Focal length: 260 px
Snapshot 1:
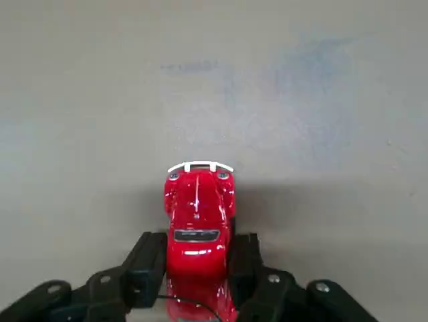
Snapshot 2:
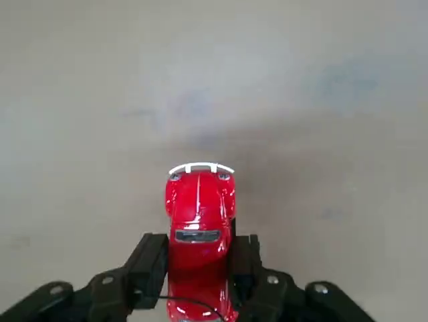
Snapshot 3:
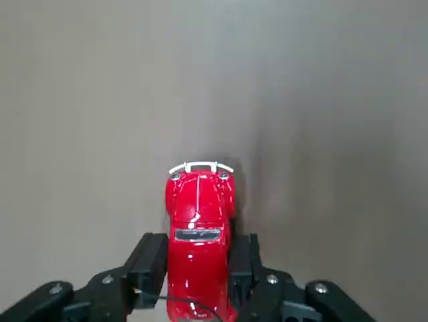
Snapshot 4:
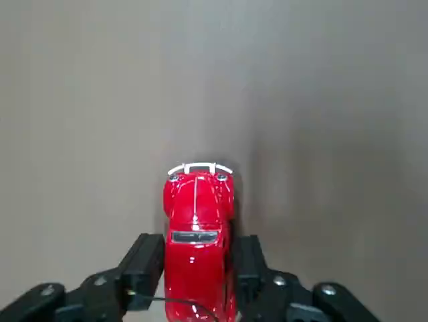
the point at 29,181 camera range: 20 centimeters
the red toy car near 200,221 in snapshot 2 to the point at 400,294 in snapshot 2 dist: 46 centimeters
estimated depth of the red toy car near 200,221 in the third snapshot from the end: 13 centimeters
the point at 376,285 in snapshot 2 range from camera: 42 centimeters
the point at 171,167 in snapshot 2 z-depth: 39 centimeters
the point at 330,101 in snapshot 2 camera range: 36 centimeters
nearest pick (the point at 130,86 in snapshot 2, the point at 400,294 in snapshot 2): The point at 130,86 in snapshot 2
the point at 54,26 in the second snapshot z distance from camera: 35 centimeters
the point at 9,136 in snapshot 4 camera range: 21 centimeters
